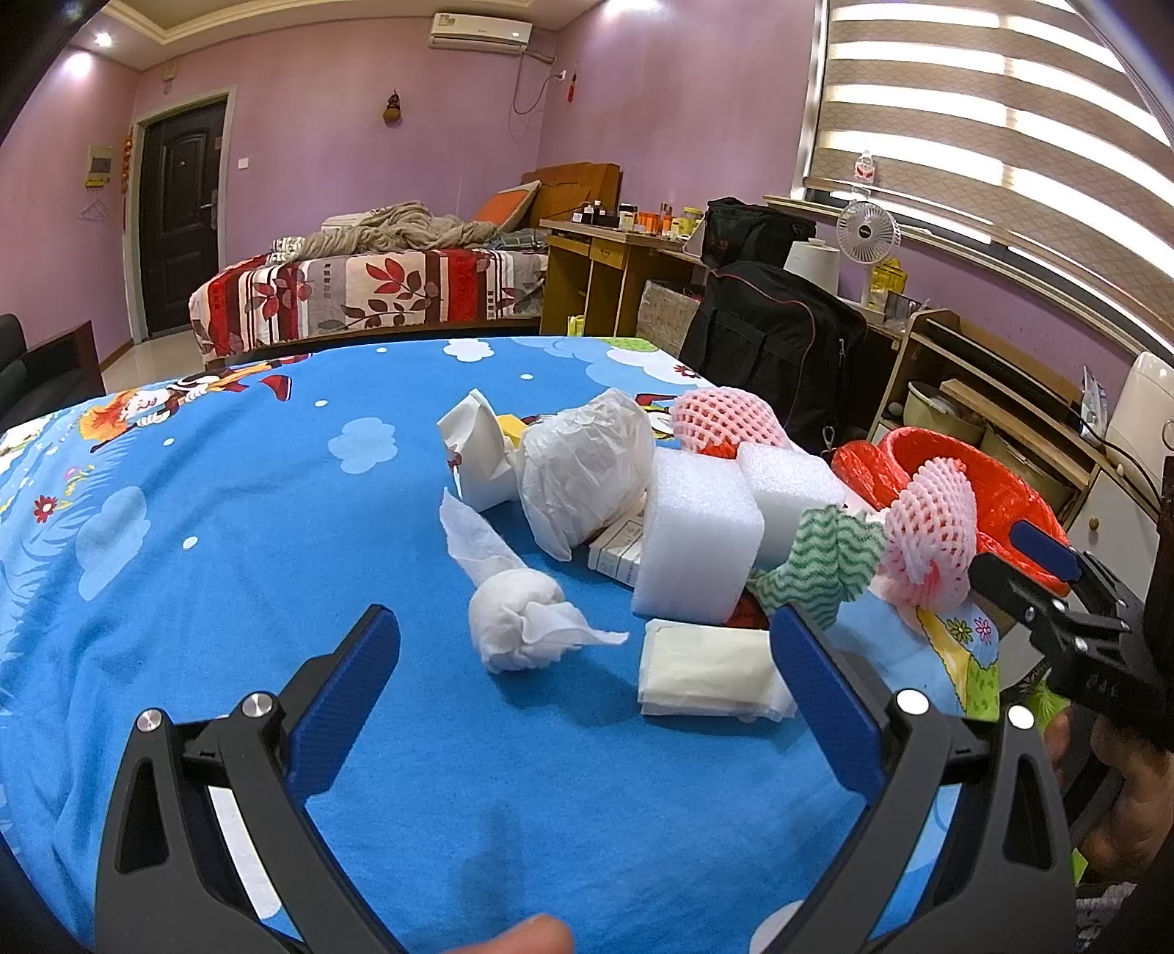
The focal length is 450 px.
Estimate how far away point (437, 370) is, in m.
0.452
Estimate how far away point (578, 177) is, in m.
2.258
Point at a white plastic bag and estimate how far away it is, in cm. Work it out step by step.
Position in the image: (585, 461)
Endpoints: (525, 514), (644, 412)
Size in pixels = sqrt((644 - 525)^2 + (514 - 412)^2) = 157 px
Physical size: about 8.2 cm
Distance = focal length * physical size / size in pixels = 450 * 8.2 / 157 = 23.5 cm
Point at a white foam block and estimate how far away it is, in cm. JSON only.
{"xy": [703, 521], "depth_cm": 19.3}
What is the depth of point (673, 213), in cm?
178.0
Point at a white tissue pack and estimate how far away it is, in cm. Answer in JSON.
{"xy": [695, 671], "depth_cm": 16.7}
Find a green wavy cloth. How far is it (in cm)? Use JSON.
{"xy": [833, 561], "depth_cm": 18.1}
